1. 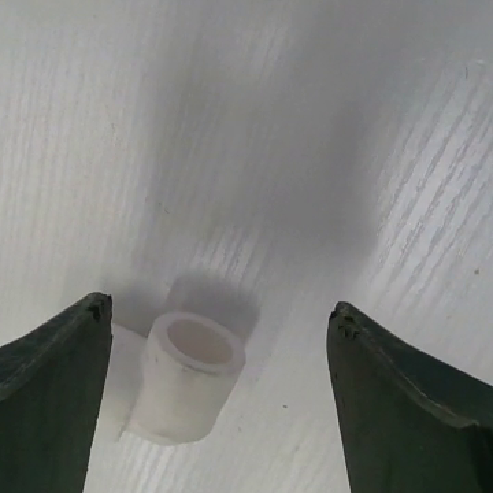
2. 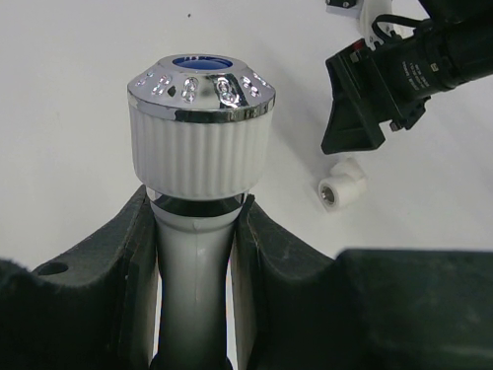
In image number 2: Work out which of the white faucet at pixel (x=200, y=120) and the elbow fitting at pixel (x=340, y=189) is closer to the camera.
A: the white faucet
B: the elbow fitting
A
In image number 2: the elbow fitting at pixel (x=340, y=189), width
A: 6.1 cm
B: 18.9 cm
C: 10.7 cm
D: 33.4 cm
A
